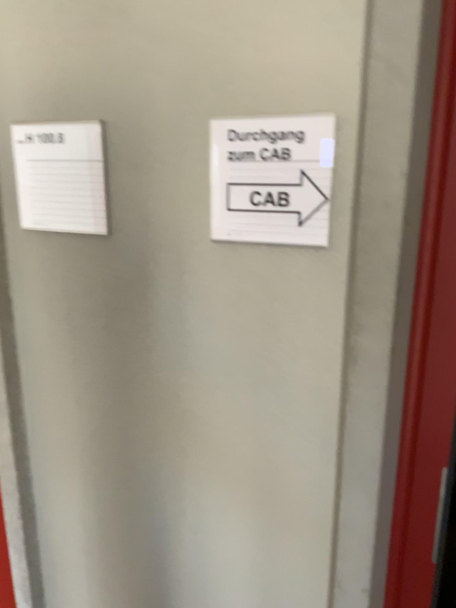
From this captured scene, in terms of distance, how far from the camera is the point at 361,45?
29.4 inches

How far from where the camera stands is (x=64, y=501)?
1219mm

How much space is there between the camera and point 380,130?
2.43ft

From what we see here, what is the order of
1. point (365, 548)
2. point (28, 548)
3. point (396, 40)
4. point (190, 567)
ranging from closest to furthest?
point (396, 40) → point (365, 548) → point (190, 567) → point (28, 548)

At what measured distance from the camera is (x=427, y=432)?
94 centimetres

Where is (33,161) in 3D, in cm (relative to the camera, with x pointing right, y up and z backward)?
(-39, 28, -102)

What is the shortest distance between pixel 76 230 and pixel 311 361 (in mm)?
531

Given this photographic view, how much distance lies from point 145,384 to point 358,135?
636 millimetres

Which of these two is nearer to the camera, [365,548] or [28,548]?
[365,548]

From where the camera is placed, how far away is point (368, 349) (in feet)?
2.70

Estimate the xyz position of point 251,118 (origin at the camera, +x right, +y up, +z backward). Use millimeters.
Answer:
(41, 298, -837)

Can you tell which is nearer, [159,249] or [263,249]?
[263,249]

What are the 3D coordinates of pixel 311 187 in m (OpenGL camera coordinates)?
(0.14, 0.18, -0.83)

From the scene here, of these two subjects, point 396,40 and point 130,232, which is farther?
point 130,232

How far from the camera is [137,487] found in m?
1.12

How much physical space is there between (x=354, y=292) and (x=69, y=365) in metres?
0.65

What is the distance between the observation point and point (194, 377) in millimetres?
1001

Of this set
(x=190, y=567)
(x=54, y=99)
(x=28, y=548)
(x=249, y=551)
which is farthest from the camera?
(x=28, y=548)

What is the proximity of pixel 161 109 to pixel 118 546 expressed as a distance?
3.22 ft

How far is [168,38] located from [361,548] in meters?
0.97

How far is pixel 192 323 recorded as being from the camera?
0.98 m

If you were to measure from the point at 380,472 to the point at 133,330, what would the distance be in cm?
54

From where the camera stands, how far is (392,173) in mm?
751
